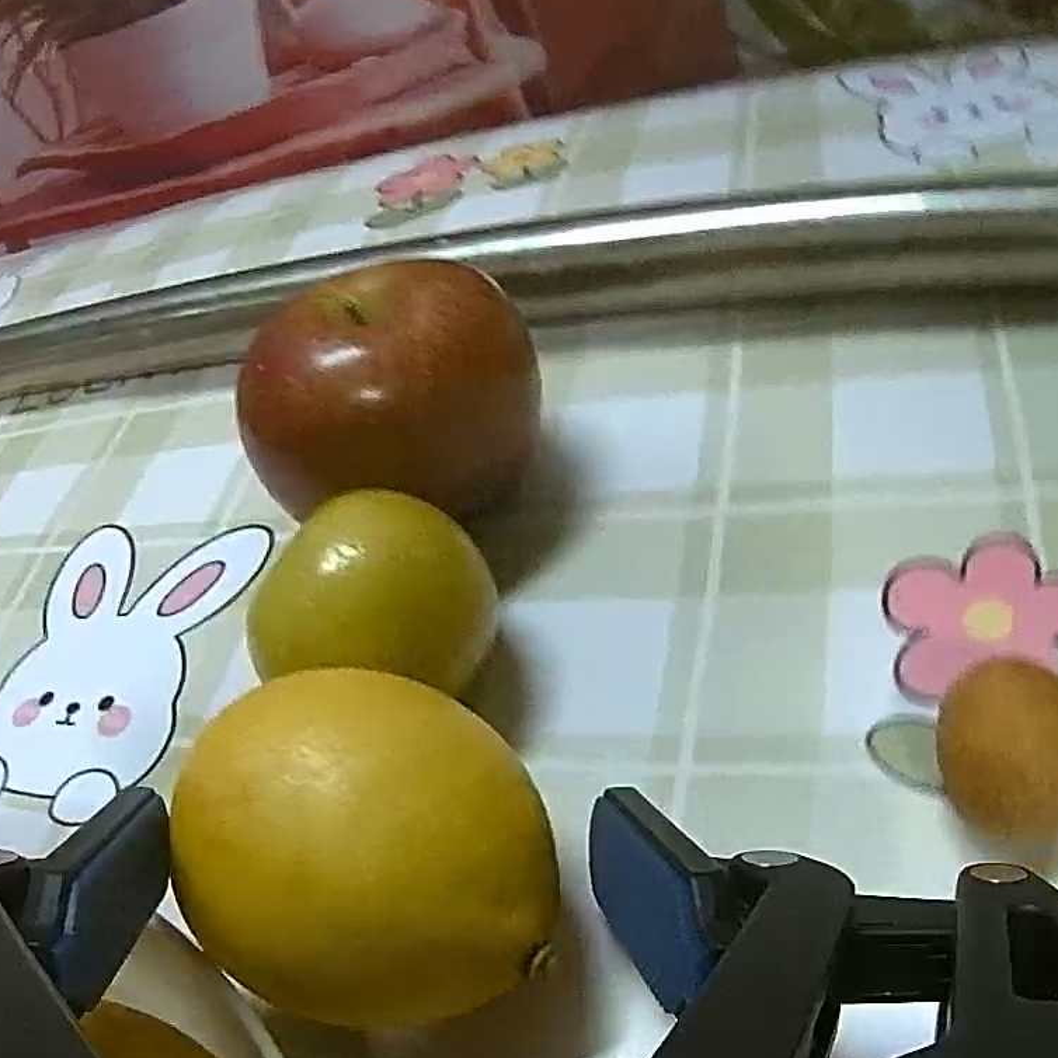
- If the aim is to nudge the lemon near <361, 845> so it ends up nearer the tiny brown oval fruit near <1016, 744>, should the gripper contact the lemon on its left or right side from the camera's perspective?
[A] right
[B] left
- B
- Of two statements, 'the tiny brown oval fruit near <1016, 744> is left of the centre' and 'the tiny brown oval fruit near <1016, 744> is right of the centre', which is true, the first or the second?
[A] the first
[B] the second
- B
- In the sentence 'the lemon is ___ than the tiny brown oval fruit near <1016, 744>', which word makes the sentence false, smaller or bigger?
[A] smaller
[B] bigger
- A
- If a lamp at the camera lit two equally pale objects, which would get less light, the red apple or the lemon?
[A] the lemon
[B] the red apple
- B
- Scanning the photo from its left edge to its right, does the centre come before or after the lemon?
[A] before
[B] after
- B
- Claim one says the tiny brown oval fruit near <1016, 744> is the smaller object; claim two says the lemon is the smaller object. Which is wrong, claim two or claim one?
[A] claim one
[B] claim two
- B
